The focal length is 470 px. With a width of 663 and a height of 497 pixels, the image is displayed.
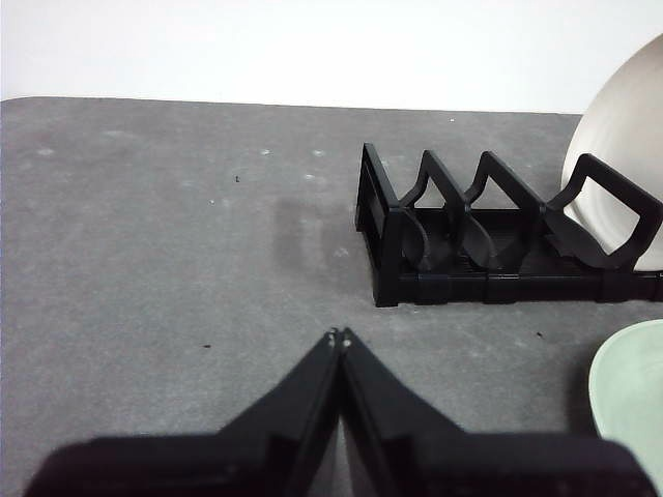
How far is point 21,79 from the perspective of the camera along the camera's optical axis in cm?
67.1

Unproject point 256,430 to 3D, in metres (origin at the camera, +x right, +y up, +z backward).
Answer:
(-0.014, -0.030, -0.079)

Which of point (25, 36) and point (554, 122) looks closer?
point (25, 36)

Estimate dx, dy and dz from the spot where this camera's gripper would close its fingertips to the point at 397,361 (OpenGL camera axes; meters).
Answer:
(0.036, -0.043, -0.157)

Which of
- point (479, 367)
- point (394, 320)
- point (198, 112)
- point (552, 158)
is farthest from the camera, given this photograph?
point (198, 112)

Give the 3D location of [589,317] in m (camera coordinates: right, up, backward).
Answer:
(0.179, -0.049, -0.338)

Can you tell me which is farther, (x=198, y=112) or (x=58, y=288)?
(x=198, y=112)

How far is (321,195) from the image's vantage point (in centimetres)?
47.4

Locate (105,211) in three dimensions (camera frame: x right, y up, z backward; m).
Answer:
(-0.206, 0.033, -0.416)

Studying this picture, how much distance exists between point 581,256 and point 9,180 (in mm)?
519

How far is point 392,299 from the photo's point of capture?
1.082 ft

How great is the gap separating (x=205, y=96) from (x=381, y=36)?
27.6cm

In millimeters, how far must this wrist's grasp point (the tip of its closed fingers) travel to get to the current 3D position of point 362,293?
212

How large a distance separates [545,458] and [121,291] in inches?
12.74

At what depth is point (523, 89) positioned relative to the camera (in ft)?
2.489

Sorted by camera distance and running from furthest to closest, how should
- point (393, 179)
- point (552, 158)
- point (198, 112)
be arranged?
point (198, 112), point (552, 158), point (393, 179)

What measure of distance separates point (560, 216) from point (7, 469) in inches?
16.57

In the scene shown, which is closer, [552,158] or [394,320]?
[394,320]

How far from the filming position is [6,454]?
0.223 metres

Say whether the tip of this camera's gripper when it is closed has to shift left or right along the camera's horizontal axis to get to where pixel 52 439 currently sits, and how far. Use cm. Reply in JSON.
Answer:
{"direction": "left", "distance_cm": 14.0}

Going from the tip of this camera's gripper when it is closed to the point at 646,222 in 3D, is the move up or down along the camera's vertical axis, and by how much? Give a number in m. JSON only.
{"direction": "up", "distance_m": 0.046}

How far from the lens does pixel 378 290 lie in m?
0.328

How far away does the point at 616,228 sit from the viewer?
39.6 cm

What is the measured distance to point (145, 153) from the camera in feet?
1.739

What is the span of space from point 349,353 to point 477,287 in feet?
0.805

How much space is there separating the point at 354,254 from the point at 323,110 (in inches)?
15.51

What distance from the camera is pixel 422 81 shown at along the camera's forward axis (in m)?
0.732
